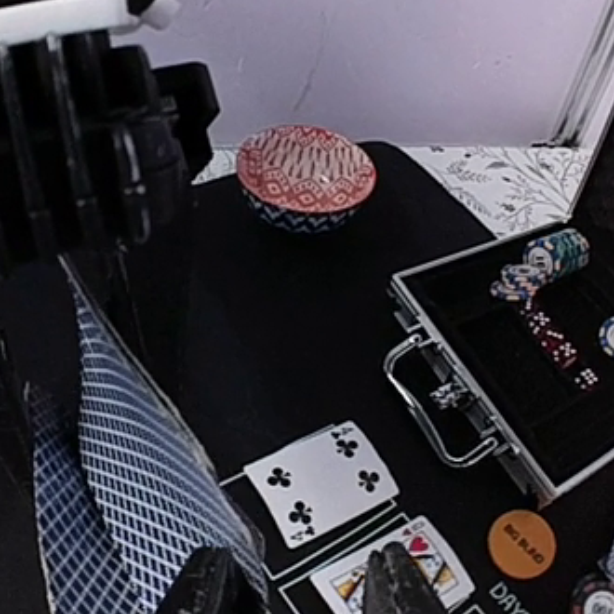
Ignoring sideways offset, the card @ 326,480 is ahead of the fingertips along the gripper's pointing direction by 22 cm.
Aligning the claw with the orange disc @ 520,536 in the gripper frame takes 15 cm right and 24 cm down.
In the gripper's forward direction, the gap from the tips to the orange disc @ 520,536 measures 19 cm.
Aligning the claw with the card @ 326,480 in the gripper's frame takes 2 cm right and 21 cm down.
